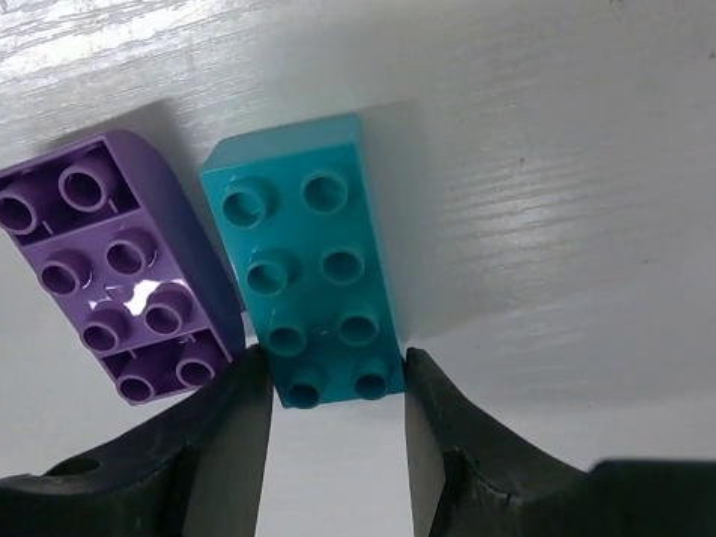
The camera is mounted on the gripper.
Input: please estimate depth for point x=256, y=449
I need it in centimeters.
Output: Around 12.2 centimeters
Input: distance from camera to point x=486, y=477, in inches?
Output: Around 2.7 inches
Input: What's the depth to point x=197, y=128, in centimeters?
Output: Around 13.0 centimeters
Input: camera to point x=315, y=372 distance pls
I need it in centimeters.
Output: Around 13.7 centimeters
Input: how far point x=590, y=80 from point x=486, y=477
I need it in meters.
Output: Around 0.091 meters
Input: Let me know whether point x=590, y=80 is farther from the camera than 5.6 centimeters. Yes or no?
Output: Yes
